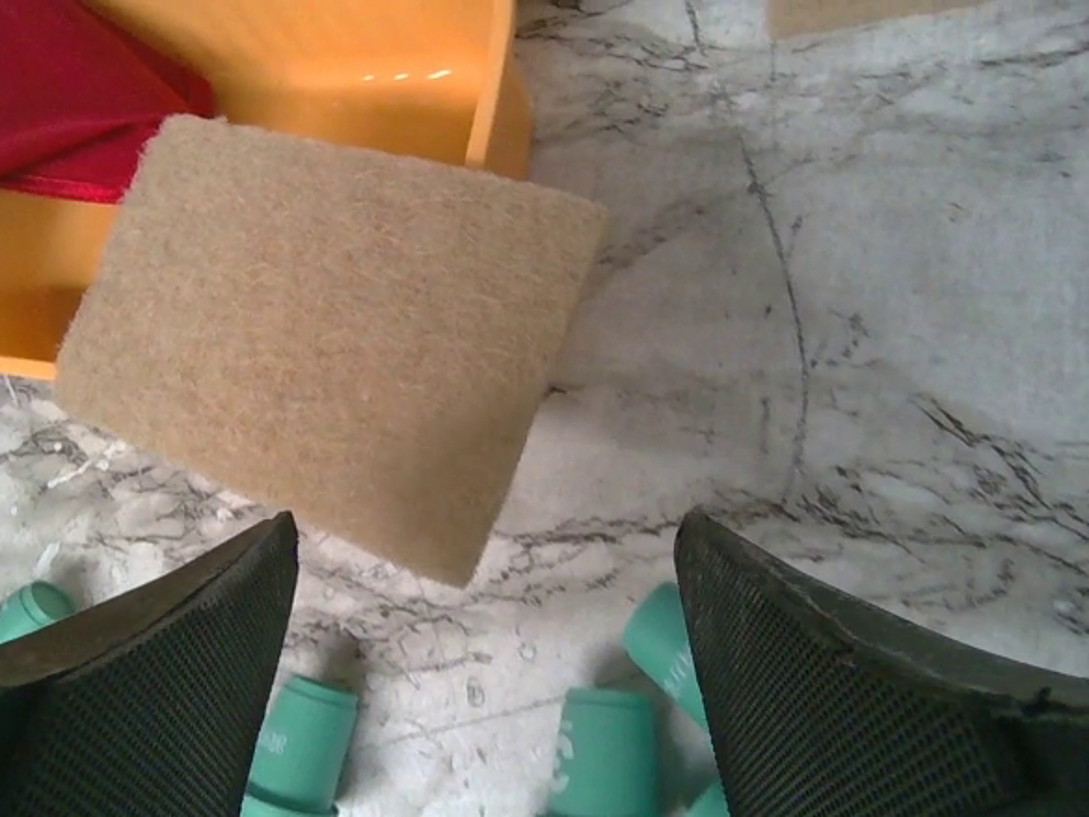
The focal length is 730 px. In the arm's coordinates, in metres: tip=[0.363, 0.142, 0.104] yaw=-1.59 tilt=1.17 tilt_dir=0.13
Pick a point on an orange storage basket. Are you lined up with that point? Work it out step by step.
Orange storage basket: pixel (363, 77)
Going straight down, the gripper lands at: (574, 579)
Offset right in the image ≈ -0.075 m
Offset up in the image ≈ 0.197 m
Image right, in the arm's axes = (cos(yaw), sin(yaw)) = (cos(-1.59), sin(-1.59)) = (-0.019, -1.000)
Image up, in the arm's axes = (-sin(yaw), cos(yaw)) = (1.000, -0.019)
Move = offset right × image right + offset up × image up = -0.075 × (-0.019, -1.000) + 0.197 × (1.000, -0.019) = (0.198, 0.071) m
Goal = tip + move = (0.363, 0.142) + (0.198, 0.071) = (0.561, 0.213) m
Distance to move = √(0.198² + 0.071²) = 0.210 m
Lined up (within 0.02 m)? 0.210 ≥ 0.02, so no
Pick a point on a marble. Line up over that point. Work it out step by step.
Marble: pixel (680, 363)
Going straight down, the gripper lands at: (574, 579)
Offset right in the image ≈ 0.037 m
Offset up in the image ≈ 0.067 m
Image right, in the arm's axes = (cos(yaw), sin(yaw)) = (cos(-1.59), sin(-1.59)) = (-0.019, -1.000)
Image up, in the arm's axes = (-sin(yaw), cos(yaw)) = (1.000, -0.019)
Move = offset right × image right + offset up × image up = 0.037 × (-0.019, -1.000) + 0.067 × (1.000, -0.019) = (0.066, -0.038) m
Goal = tip + move = (0.363, 0.142) + (0.066, -0.038) = (0.429, 0.104) m
Distance to move = √(0.066² + (-0.038)²) = 0.076 m
Lined up before moving (within 0.02 m)? 0.076 ≥ 0.02, so no
